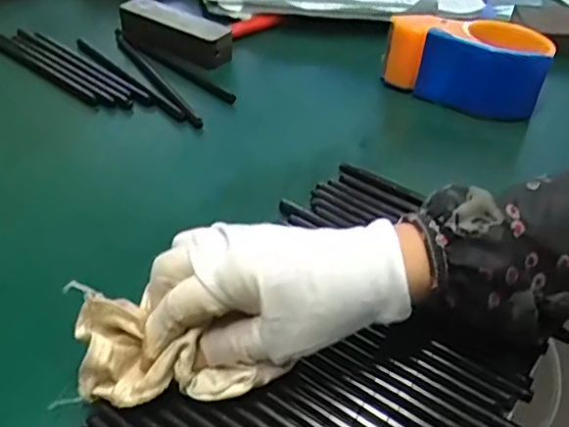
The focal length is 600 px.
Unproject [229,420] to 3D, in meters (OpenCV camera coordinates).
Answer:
(-0.027, 0.101, 0.292)

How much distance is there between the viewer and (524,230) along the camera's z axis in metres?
0.28

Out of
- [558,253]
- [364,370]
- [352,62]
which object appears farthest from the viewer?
[352,62]

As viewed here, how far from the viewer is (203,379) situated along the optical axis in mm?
295

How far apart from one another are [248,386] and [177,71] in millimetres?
356

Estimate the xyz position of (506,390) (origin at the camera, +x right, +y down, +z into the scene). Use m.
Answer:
(0.115, 0.092, 0.310)

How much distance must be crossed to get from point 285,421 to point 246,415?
20 millimetres

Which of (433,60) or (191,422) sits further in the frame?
(433,60)

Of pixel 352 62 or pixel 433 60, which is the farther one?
pixel 352 62

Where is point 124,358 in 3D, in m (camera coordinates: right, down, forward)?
(-0.080, 0.073, 0.299)

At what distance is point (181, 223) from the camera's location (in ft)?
1.63

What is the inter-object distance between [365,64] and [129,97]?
23.2cm

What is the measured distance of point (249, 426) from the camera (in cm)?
29.1

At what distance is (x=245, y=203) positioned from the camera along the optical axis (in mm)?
450

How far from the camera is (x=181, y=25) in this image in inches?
22.42

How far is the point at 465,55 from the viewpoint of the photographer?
0.50m

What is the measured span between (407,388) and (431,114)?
11.18 inches

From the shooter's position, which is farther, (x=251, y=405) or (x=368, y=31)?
(x=368, y=31)

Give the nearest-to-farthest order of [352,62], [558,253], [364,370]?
[558,253]
[364,370]
[352,62]

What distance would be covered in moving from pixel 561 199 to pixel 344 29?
415 mm

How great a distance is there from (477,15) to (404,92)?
182 millimetres

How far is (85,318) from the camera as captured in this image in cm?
30.9

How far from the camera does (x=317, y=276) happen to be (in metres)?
0.27
